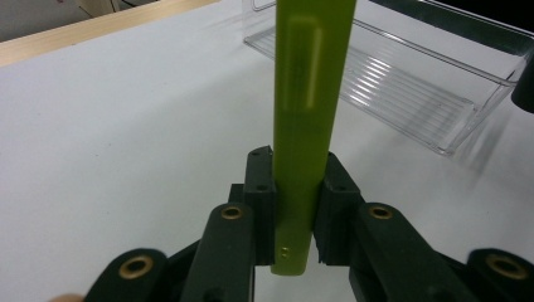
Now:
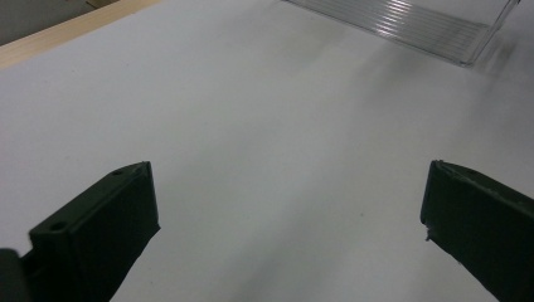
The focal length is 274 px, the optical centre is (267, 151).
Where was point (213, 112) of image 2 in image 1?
[124, 198]
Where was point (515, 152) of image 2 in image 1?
hidden
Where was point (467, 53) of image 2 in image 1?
[448, 136]
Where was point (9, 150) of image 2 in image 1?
out of view
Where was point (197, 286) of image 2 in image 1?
out of view
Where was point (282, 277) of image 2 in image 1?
out of view
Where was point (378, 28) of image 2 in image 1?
[351, 93]
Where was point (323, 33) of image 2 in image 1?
hidden
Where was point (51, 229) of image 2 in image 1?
on the gripper
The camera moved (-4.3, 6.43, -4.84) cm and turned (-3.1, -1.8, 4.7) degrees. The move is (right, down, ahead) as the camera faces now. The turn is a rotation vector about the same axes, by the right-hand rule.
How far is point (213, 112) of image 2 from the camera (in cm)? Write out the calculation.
Same point in image 1: (124, 198)
Lens distortion: small
Without the rotation = (124, 198) rotated by (3.1, 1.8, -4.7) degrees = (140, 193)
Shift in y = 193 − 112 = 81 px
Pixels from centre = 193 − 151 = 42 px
Depth = (focal length × move down − pixels from centre × move ahead) / shift = (274 × 6.43 − 42 × (-4.84)) / 81 = (1761.82 − (-203.28)) / 81 = 1965.1 / 81 = 24.3 cm
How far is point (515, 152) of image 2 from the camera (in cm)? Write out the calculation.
Same point in image 1: hidden, so can't triangulate
Depth by eye ≈ 21.7 cm
